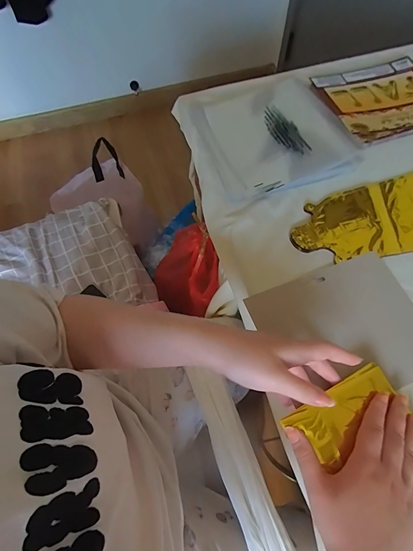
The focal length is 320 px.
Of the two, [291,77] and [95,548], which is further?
[291,77]

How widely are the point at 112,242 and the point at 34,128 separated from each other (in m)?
1.262

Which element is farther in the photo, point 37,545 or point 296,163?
point 296,163

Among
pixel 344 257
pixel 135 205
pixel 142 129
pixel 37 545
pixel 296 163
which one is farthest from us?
pixel 142 129

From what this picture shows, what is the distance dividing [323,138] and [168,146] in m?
1.294

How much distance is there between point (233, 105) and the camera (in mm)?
576

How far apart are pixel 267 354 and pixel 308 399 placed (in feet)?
0.181

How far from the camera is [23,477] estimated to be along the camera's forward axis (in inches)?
7.59

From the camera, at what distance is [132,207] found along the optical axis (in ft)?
4.159

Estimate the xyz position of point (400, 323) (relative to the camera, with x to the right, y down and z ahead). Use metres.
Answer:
(0.235, 0.060, 0.403)

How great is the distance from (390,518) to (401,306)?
0.775 ft

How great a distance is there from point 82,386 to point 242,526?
33.8cm

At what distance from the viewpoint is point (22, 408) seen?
0.722ft

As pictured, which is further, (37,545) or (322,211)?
(322,211)

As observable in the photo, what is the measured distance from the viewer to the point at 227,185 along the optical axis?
0.505m

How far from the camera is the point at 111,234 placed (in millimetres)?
868

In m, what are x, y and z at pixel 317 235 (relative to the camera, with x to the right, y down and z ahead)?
(0.153, -0.054, 0.466)

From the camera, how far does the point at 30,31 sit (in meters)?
1.496

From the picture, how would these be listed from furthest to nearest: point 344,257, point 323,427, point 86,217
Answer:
point 86,217 > point 344,257 > point 323,427

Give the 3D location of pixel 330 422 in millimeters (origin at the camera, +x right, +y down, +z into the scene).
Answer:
(131, 156, 338)

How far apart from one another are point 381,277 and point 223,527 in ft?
1.408

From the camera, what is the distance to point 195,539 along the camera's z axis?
44.2 cm

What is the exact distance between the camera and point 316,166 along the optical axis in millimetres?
523
